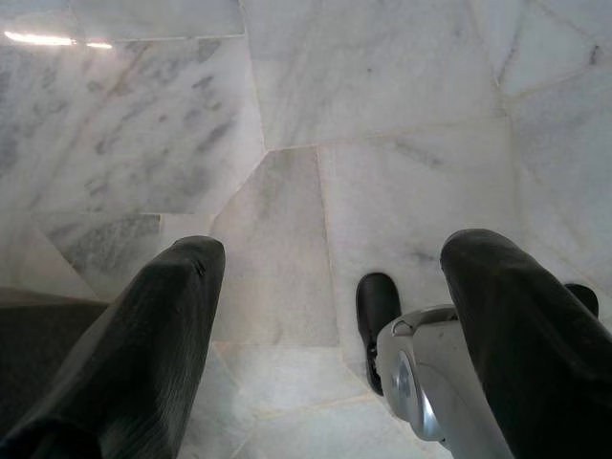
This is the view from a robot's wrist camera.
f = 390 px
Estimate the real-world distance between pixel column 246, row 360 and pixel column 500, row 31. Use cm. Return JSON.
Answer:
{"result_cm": 69.1}
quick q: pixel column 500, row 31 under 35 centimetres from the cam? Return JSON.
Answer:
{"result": false}
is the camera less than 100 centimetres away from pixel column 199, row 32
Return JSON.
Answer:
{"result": true}
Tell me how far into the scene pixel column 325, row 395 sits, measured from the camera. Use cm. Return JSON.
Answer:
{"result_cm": 63.4}
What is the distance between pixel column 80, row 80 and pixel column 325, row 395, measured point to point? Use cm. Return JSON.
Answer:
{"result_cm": 70.2}
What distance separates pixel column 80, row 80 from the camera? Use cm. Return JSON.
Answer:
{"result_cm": 70.3}
